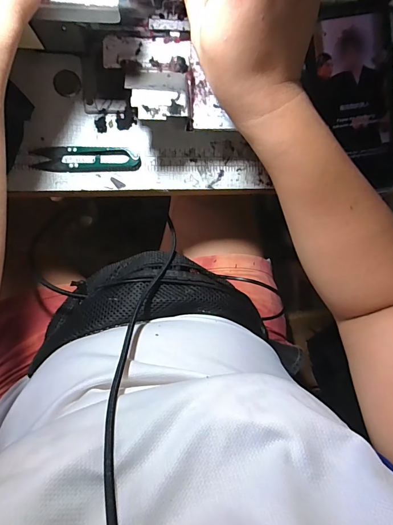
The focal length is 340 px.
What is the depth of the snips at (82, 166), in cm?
33.1
